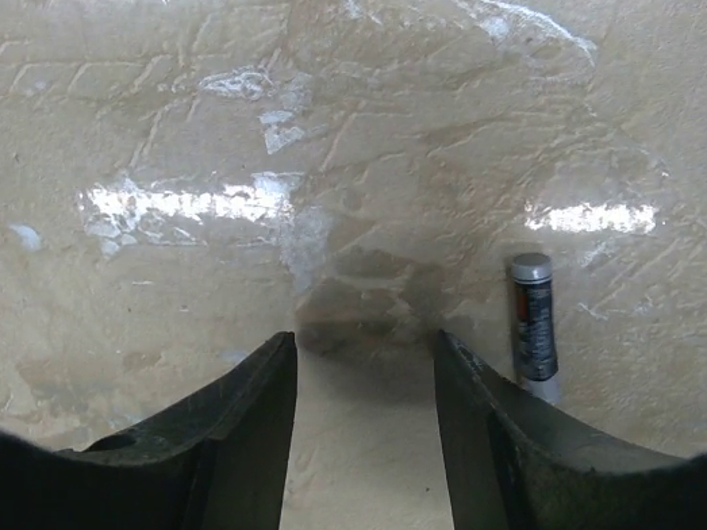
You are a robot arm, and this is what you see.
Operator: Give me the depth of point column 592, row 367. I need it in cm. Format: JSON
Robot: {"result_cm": 14.5}
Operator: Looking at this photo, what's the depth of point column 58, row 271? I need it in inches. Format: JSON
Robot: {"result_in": 6.3}
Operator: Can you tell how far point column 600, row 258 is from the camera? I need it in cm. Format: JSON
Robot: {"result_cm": 13.4}
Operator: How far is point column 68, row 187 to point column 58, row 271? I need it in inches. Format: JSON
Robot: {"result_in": 1.1}
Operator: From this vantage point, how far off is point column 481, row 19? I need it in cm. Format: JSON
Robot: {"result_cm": 12.0}
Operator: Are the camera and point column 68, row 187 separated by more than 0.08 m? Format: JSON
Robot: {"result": true}
